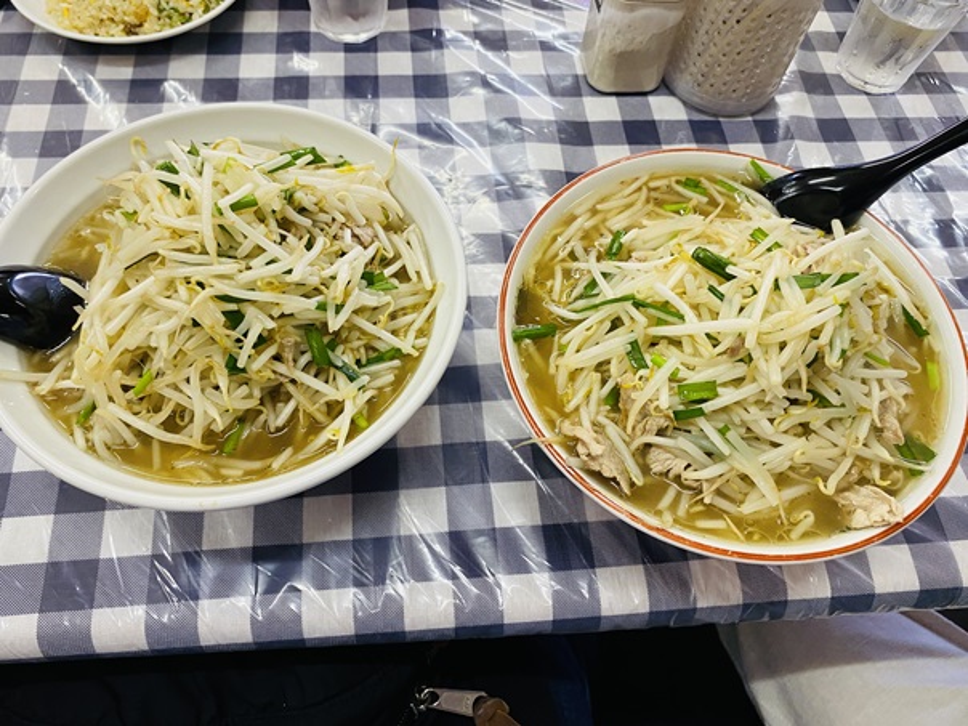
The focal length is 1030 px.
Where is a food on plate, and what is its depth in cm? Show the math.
Pixel: (730, 361)
Edge pixels: (531, 262), (928, 460)
Apparent size = √((928 - 531)² + (460 - 262)²) = 444 px
True size ≈ 20.3 cm
Depth = focal length · true size / apparent size = 1030 · 20.3 / 444 = 47.1 cm
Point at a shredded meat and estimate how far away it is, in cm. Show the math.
Pixel: (598, 454)
Edge pixels: (561, 422), (630, 486)
Apparent size = √((630 - 561)² + (486 - 422)²) = 94 px
True size ≈ 4.2 cm
Depth = focal length · true size / apparent size = 1030 · 4.2 / 94 = 46.0 cm
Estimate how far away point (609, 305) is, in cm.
48.8
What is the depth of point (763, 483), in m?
0.456
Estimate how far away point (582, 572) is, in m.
0.487
